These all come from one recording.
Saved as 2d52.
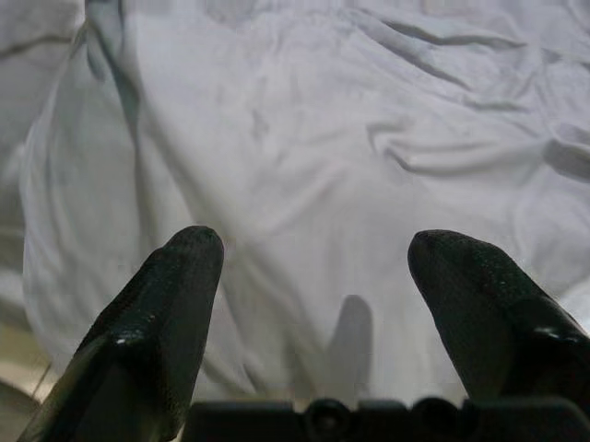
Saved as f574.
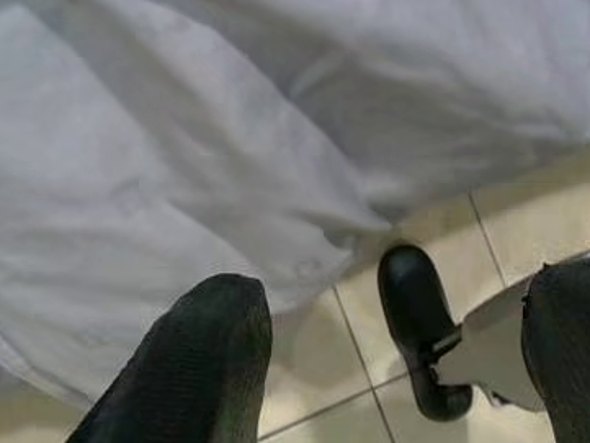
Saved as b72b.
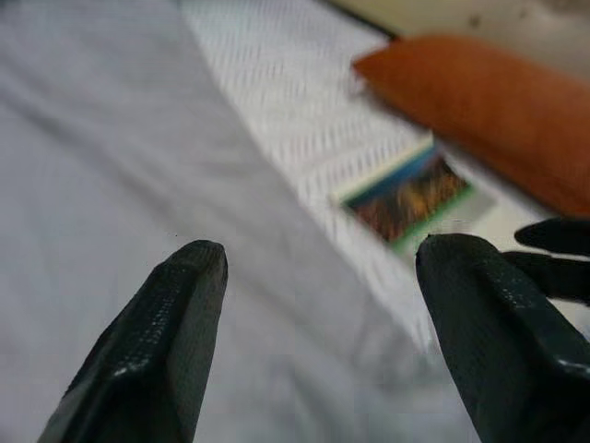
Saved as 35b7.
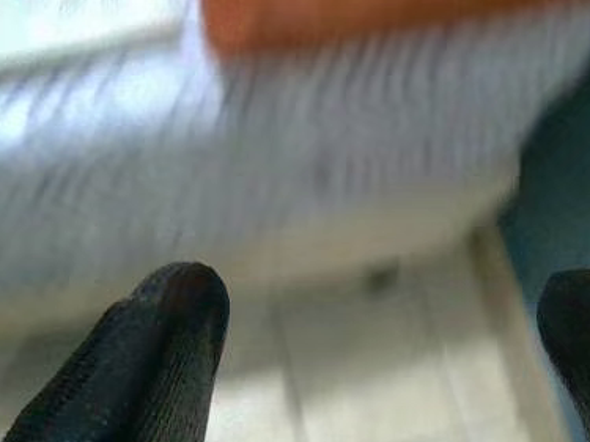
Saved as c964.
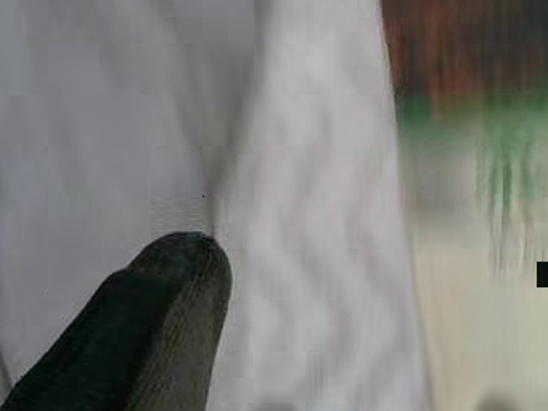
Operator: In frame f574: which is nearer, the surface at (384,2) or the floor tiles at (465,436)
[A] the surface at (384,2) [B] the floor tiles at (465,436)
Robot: [A] the surface at (384,2)
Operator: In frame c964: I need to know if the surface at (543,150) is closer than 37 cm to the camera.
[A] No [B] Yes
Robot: [B] Yes
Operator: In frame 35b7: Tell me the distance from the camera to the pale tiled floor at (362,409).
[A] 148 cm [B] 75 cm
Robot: [B] 75 cm
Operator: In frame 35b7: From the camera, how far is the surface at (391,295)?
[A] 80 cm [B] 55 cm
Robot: [A] 80 cm
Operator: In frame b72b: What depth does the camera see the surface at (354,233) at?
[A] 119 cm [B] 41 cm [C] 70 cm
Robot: [B] 41 cm
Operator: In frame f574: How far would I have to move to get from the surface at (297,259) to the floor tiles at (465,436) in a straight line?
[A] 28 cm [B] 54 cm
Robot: [B] 54 cm
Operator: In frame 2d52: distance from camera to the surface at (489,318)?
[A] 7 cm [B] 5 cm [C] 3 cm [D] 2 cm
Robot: [A] 7 cm
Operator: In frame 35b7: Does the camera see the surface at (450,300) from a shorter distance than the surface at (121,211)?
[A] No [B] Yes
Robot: [A] No
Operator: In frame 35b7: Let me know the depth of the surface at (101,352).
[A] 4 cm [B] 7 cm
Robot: [B] 7 cm
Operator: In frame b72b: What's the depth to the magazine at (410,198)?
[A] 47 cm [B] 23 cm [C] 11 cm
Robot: [A] 47 cm
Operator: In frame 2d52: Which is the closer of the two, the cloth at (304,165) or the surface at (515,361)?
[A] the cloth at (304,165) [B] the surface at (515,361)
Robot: [B] the surface at (515,361)
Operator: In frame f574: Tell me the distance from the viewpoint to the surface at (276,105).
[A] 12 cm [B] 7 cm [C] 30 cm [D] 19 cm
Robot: [D] 19 cm
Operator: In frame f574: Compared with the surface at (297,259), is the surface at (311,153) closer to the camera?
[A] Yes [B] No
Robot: [A] Yes
